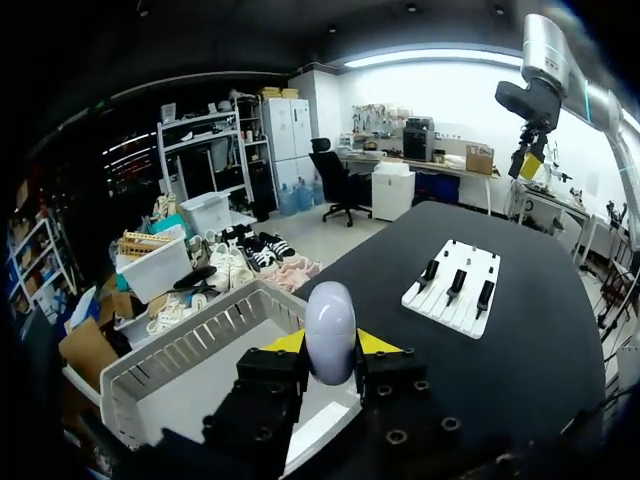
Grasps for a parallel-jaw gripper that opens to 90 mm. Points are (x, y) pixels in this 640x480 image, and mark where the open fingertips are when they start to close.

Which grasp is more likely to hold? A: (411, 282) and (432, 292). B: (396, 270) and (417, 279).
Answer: A

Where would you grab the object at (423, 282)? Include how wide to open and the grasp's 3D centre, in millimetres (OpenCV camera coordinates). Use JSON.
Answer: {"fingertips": [[420, 269], [434, 285]], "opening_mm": 53, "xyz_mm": [180, 49, 381]}

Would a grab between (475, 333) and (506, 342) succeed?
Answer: No

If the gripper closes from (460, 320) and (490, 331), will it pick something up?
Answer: No

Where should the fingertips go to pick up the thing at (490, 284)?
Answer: [[471, 301], [491, 309]]

